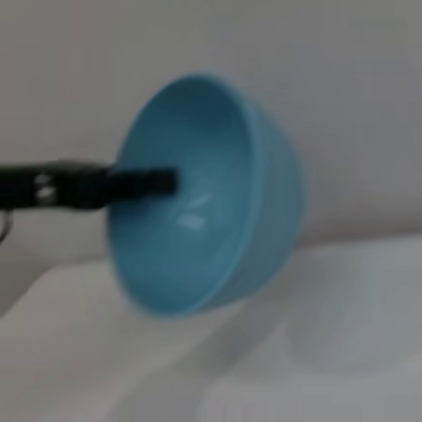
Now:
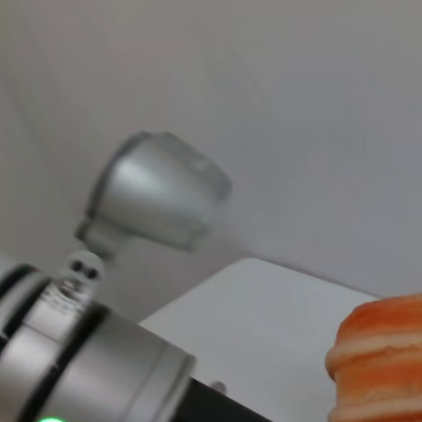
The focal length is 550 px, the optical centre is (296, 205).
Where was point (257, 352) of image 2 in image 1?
[77, 325]
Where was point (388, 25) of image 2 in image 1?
[63, 3]
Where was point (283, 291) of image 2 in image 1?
[93, 271]
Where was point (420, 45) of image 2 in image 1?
[92, 12]
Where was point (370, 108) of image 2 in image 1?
[84, 78]
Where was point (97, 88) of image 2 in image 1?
out of view
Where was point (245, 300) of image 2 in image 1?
[61, 293]
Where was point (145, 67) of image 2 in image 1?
out of view
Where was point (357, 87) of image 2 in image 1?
[66, 63]
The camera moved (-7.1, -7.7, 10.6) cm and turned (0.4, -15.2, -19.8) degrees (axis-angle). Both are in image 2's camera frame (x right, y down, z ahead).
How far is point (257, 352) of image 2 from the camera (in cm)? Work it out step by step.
Match in image 1: (77, 325)
Lens distortion: small
Corrected for the turn = (77, 325) rotated by (-0.4, 15.2, 19.8) degrees = (205, 269)
Disparity in y = 269 - 352 = -83 px
Pixels from centre = 269 - 205 = 64 px
Depth = (focal length * move down - pixels from centre * move ahead) / disparity = (550 * (-7.7) - 64 * 10.6) / (-83) = (-4235 - 678.4) / (-83) = -4913.4 / (-83) = 59.2 cm
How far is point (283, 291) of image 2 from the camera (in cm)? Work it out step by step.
Match in image 1: (93, 271)
Lens distortion: small
Corrected for the turn = (93, 271) rotated by (-0.4, 15.2, 19.8) degrees = (235, 226)
Disparity in y = 226 - 291 = -65 px
Pixels from centre = 226 - 205 = 21 px
Depth = (focal length * move down - pixels from centre * move ahead) / disparity = (550 * (-7.7) - 21 * 10.6) / (-65) = (-4235 - 222.6) / (-65) = -4457.6 / (-65) = 68.6 cm
